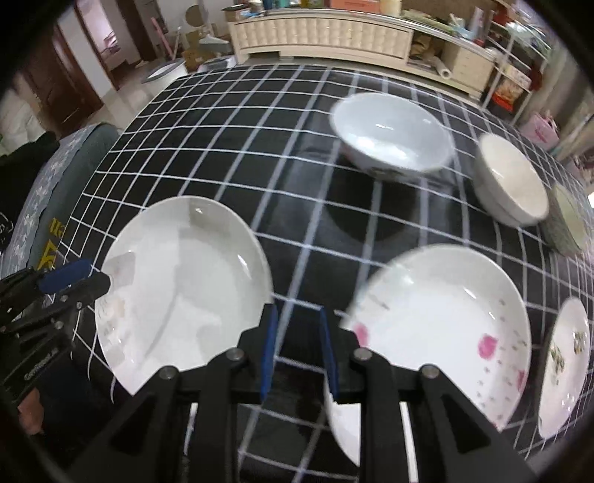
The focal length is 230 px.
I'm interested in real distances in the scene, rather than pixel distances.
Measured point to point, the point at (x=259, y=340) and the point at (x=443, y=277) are 150mm apart.
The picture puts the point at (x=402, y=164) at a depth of 204mm.
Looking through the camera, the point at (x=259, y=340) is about 89mm away.
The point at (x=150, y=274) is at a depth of 185mm.
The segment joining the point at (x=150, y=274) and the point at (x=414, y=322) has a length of 239mm.
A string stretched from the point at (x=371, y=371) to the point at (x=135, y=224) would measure 230mm.
